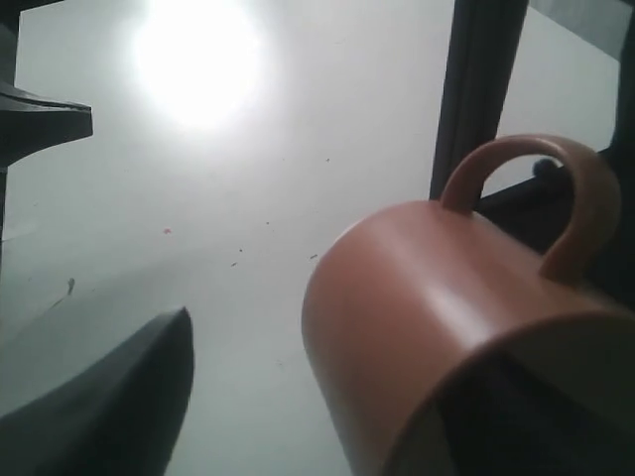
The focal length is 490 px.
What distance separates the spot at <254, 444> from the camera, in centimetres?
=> I'd estimate 32.8 cm.
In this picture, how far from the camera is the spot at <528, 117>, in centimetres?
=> I'd estimate 51.5 cm.
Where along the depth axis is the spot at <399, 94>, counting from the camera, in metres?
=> About 0.567 m.
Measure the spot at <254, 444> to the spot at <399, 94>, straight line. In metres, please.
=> Roughly 0.403 m.
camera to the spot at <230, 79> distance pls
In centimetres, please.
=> About 63.0 cm from the camera.
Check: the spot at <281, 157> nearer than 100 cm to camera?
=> yep
